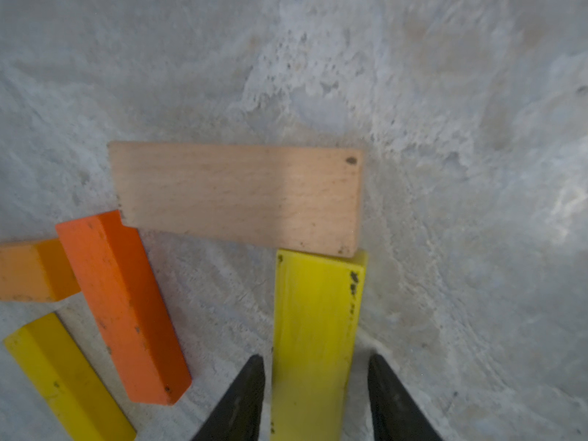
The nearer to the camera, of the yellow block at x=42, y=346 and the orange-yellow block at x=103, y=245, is the orange-yellow block.
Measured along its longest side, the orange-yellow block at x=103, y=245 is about 0.087 m.
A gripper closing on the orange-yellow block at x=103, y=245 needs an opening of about 0.030 m.
